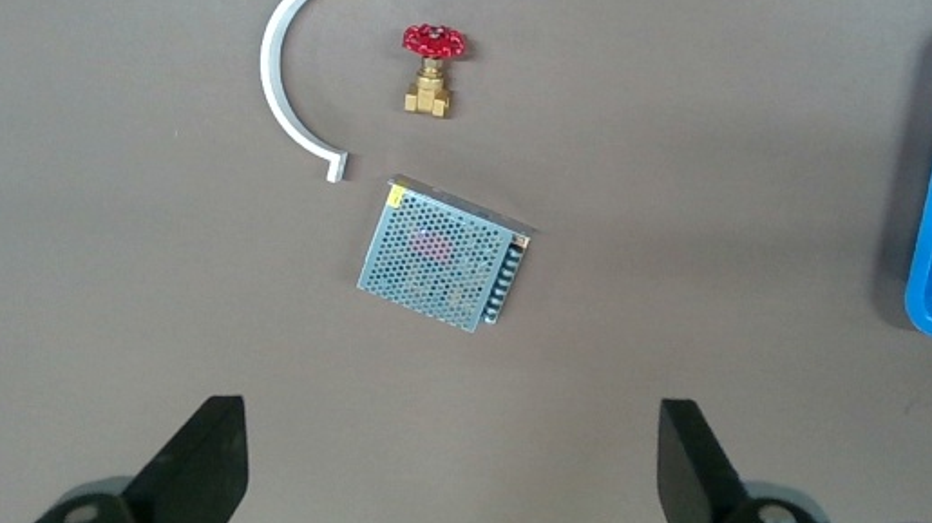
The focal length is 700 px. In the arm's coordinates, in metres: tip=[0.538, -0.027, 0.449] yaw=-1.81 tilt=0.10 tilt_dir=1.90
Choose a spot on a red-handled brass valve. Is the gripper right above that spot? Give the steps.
Red-handled brass valve: at (437, 42)
Spot straight below the gripper: (527, 169)
Offset right in the image ≈ -0.069 m
Offset up in the image ≈ 0.110 m
Image right, in the arm's axes = (cos(yaw), sin(yaw)) = (cos(-1.81), sin(-1.81)) = (-0.237, -0.972)
Image up, in the arm's axes = (-sin(yaw), cos(yaw)) = (0.972, -0.237)
Move = offset right * image right + offset up * image up = -0.069 * (-0.237, -0.972) + 0.110 * (0.972, -0.237) = (0.123, 0.041) m
Goal = tip + move = (0.538, -0.027) + (0.123, 0.041) = (0.661, 0.014) m
Distance to move = sqrt(0.123^2 + 0.041^2) = 0.130 m
Lined up (within 0.02 m)? 0.130 >= 0.02, so no
